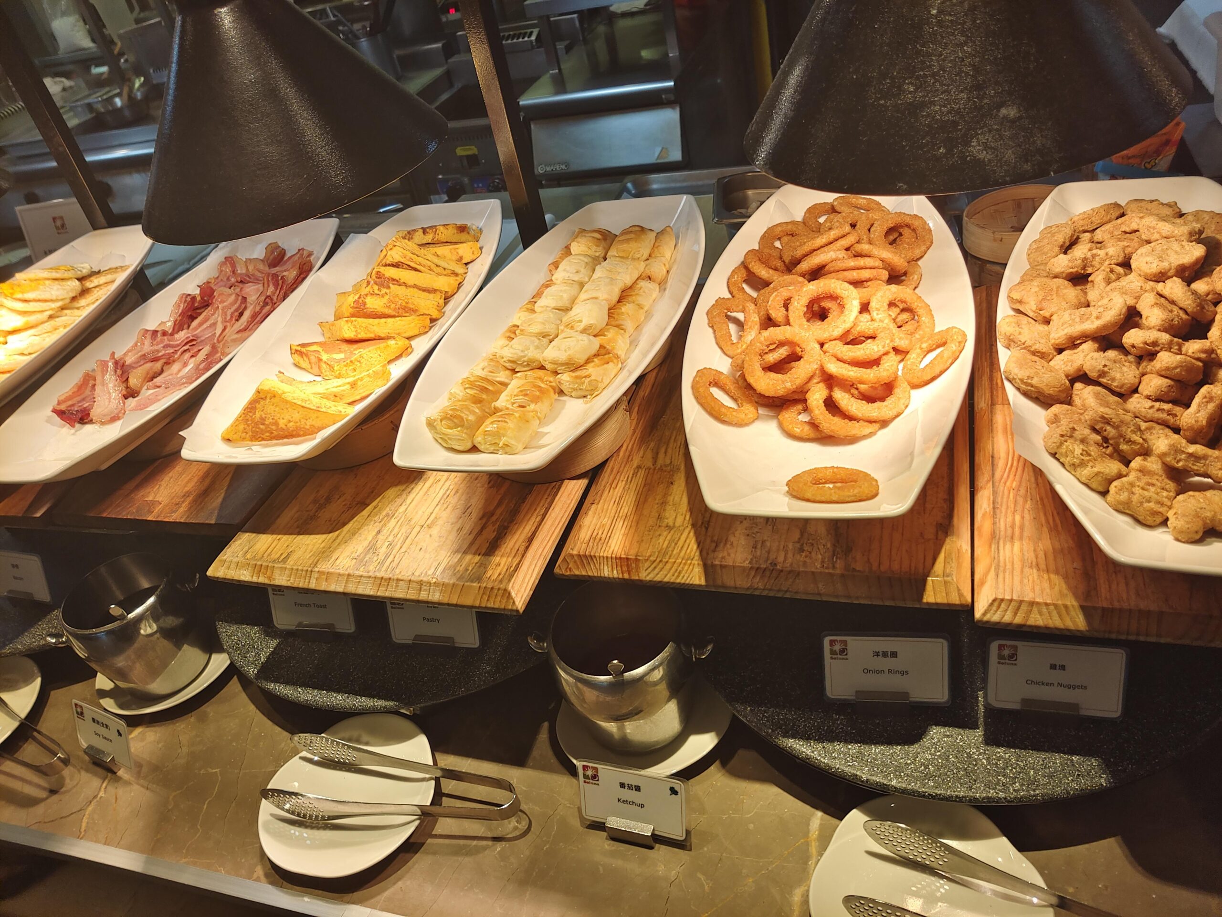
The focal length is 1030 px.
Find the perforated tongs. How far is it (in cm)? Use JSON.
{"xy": [384, 808], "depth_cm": 90.3}
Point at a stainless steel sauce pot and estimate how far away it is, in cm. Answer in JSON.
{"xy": [618, 685], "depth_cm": 81.6}
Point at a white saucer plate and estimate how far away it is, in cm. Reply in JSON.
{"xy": [353, 787], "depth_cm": 92.8}
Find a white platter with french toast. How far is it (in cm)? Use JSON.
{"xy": [309, 330], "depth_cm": 100.0}
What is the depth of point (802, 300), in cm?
82.4
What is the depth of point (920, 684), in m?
0.816
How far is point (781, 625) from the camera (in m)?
0.916
